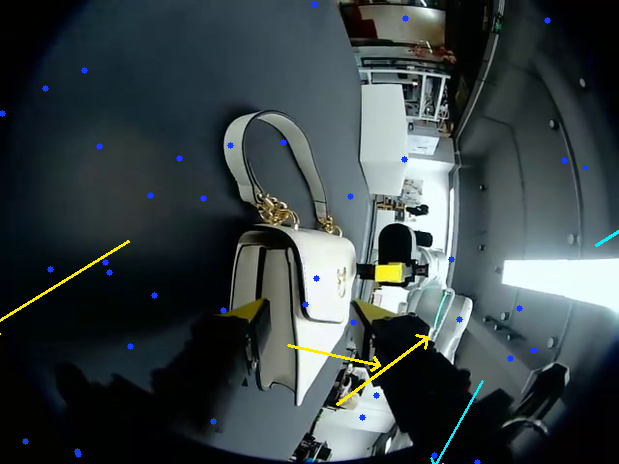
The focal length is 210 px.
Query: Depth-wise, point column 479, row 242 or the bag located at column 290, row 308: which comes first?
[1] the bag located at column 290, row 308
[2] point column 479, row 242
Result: [1] the bag located at column 290, row 308
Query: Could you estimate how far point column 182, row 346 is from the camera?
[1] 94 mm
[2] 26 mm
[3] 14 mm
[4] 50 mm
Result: [1] 94 mm
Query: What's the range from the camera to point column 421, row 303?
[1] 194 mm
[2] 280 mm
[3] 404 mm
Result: [3] 404 mm
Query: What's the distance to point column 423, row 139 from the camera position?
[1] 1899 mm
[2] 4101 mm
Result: [2] 4101 mm
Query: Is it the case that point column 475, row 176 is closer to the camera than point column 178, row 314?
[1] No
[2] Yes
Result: [1] No
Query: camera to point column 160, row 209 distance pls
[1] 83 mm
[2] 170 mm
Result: [1] 83 mm
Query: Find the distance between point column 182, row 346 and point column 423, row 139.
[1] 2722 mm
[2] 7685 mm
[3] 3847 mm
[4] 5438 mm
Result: [4] 5438 mm
